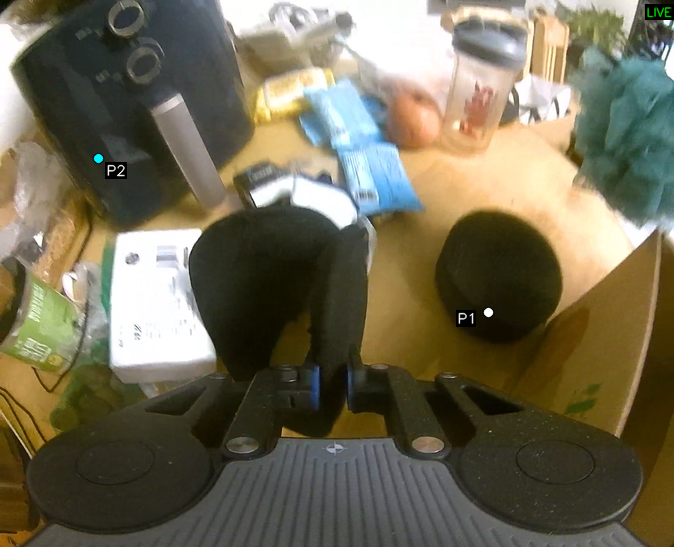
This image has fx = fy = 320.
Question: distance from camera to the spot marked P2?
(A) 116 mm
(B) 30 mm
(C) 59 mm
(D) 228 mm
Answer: (D)

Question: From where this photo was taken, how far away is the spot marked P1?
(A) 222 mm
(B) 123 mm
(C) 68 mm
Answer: (A)

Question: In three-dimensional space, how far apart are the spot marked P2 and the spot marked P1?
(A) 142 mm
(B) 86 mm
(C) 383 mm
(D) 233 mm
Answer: (C)

